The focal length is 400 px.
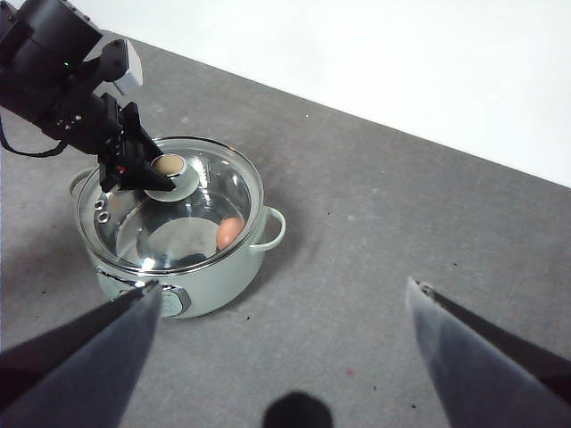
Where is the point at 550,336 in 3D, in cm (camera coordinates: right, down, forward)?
(37.5, 18.1, 58.7)

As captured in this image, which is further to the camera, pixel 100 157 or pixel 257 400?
pixel 257 400

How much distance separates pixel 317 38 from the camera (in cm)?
80.9

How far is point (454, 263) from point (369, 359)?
0.23 m

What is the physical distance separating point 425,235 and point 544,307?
20.3cm

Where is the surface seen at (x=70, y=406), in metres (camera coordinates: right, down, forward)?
(-0.045, 0.039, 0.082)

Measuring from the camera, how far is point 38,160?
2.444ft

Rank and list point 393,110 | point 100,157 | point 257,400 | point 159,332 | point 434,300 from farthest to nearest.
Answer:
1. point 393,110
2. point 159,332
3. point 257,400
4. point 100,157
5. point 434,300

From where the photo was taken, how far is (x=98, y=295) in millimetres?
586

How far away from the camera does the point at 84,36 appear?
361 millimetres

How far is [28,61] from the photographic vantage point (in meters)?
0.35

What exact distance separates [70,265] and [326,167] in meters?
0.47

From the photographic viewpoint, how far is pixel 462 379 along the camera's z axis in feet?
0.33

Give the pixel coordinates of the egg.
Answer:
[228,233]

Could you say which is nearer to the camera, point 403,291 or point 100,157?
point 100,157

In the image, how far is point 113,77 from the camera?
1.217 feet

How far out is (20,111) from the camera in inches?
14.89

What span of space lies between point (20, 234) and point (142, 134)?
33.4 cm
